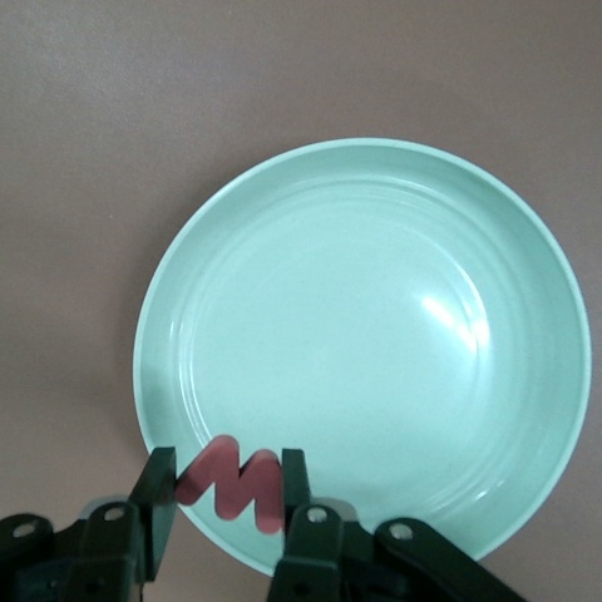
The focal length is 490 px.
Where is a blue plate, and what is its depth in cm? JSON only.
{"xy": [366, 307], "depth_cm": 22.6}
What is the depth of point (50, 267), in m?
0.228
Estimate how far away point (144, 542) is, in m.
0.121
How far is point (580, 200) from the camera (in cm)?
23.1
